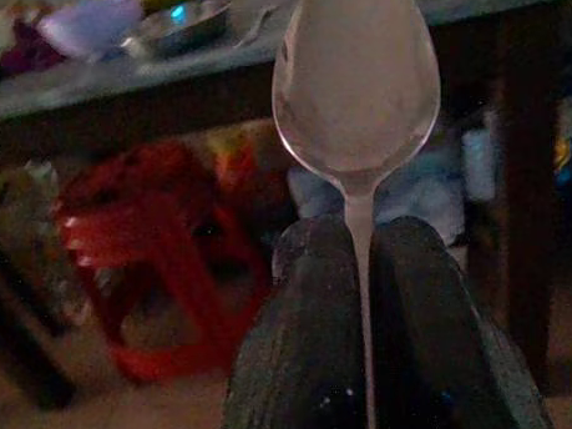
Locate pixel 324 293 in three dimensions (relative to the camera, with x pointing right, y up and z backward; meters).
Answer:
(0.005, -0.011, -0.070)

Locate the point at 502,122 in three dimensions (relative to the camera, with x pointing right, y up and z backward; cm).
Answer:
(23.9, 10.1, -54.4)

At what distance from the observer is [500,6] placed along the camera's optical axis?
0.469 m

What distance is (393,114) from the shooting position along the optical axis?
0.118 m

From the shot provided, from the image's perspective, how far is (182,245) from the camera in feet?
2.979

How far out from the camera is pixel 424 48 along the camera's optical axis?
121mm

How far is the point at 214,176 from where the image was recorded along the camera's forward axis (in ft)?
3.410

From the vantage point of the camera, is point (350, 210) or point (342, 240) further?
point (350, 210)

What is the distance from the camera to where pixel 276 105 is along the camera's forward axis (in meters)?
0.127

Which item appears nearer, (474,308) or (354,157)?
(474,308)

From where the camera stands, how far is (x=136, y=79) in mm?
578

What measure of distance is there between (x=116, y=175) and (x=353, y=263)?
950 mm

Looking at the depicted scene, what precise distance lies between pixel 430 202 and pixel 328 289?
892 mm

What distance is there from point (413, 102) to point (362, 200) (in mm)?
26

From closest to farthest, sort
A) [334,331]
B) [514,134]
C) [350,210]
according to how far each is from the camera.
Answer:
1. [334,331]
2. [350,210]
3. [514,134]

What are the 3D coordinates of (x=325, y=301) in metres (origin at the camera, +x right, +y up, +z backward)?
(0.005, -0.012, -0.068)

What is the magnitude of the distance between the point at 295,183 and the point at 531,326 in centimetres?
48.0

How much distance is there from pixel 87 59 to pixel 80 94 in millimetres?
122

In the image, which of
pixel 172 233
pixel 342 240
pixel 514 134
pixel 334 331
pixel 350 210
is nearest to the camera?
pixel 334 331

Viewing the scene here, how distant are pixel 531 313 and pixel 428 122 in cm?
67.8

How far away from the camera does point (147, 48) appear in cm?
60.3

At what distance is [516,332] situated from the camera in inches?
28.48

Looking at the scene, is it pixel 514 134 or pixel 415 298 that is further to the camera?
pixel 514 134
